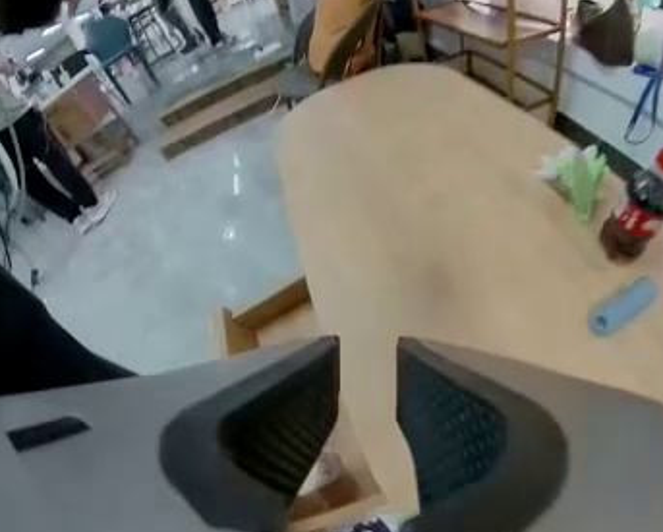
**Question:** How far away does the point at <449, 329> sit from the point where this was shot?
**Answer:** 1.1 ft

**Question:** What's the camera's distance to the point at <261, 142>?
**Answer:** 5.1 ft

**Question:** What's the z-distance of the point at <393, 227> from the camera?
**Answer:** 1.4 ft

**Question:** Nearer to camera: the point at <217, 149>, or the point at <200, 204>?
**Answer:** the point at <200, 204>

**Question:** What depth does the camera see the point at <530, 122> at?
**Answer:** 1.4 ft

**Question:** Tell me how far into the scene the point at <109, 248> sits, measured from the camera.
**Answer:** 4.9 ft

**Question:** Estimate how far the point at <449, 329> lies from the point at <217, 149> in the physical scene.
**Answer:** 5.8 ft

